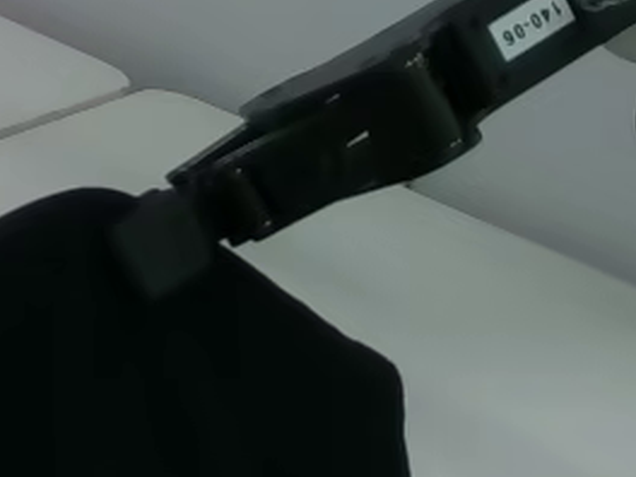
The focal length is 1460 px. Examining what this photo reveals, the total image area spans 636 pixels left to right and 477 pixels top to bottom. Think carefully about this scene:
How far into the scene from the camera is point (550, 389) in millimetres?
633

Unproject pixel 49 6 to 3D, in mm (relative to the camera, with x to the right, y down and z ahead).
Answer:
(-163, -141, 887)

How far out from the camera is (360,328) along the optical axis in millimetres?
626

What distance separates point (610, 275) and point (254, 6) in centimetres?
25.6

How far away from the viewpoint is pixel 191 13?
86.2 cm

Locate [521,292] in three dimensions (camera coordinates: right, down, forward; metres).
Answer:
(0.101, 0.027, 0.731)

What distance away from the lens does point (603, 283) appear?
2.572 feet

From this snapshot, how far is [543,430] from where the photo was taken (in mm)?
595

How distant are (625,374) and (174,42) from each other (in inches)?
13.69

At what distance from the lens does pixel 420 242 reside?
0.75 meters

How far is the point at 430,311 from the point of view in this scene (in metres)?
0.67

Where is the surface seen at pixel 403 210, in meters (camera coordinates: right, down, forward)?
(0.046, -0.015, 0.787)

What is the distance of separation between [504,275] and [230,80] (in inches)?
8.72

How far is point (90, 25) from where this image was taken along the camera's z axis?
0.88 meters

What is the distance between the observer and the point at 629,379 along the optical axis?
2.210 feet
